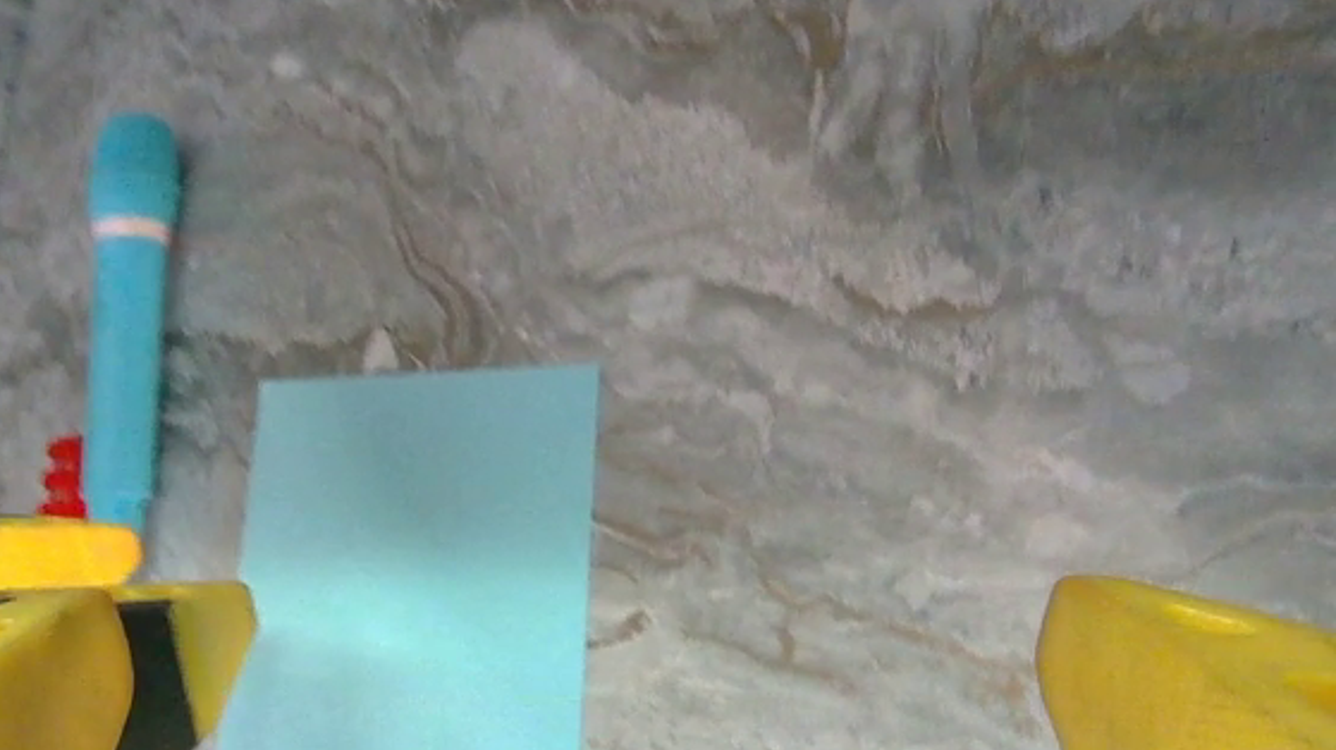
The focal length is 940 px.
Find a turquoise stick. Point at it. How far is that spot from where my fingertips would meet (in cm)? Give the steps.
Where the fingertips would meet: at (585, 628), depth ≈ 9.3 cm
Turquoise stick: at (127, 311), depth ≈ 46.3 cm
Forward = object depth - fingertip depth = 46.3 - 9.3 = 37.0 cm
Right of the fingertips ≈ -22.3 cm
Down from the fingertips ≈ -1.8 cm
Straight-line distance = √(forward² + right² + down²) = √(37.0² + (-22.3)² + (-1.8)²) = 43.2 cm
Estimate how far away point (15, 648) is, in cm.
7.8
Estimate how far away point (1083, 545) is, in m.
0.185
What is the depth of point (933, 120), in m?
0.226
